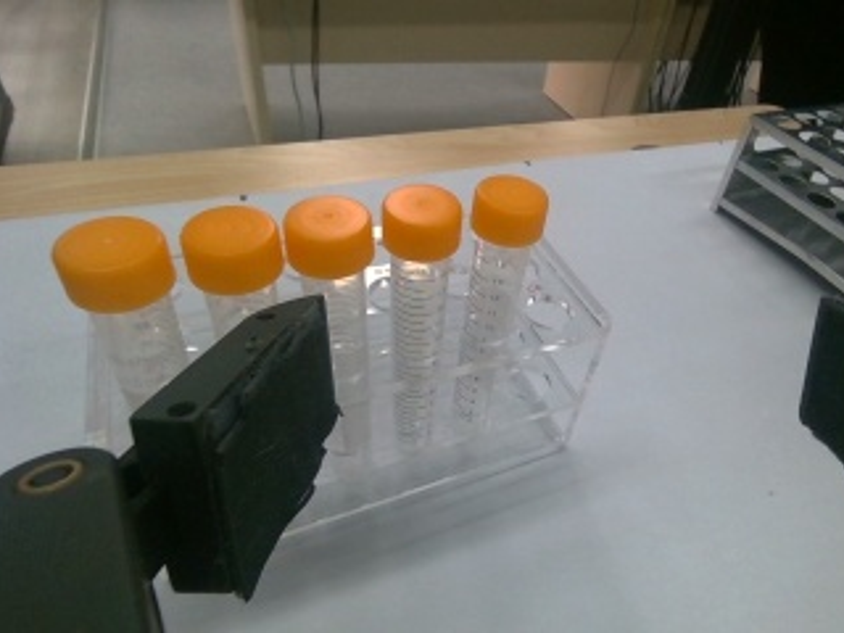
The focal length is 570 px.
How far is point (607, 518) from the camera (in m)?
0.224
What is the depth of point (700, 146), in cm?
50.2
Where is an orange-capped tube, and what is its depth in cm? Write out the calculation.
Position in the image: (112, 257)
Endpoints: (92, 324), (175, 278)
Apparent span = sqrt((175 - 92)**2 + (324 - 278)**2) = 95 px
Actual span ~ 1.9 cm
Distance = focal length * actual span / apparent span = 570 * 1.9 / 95 = 11.4 cm
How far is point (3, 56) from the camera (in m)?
1.972
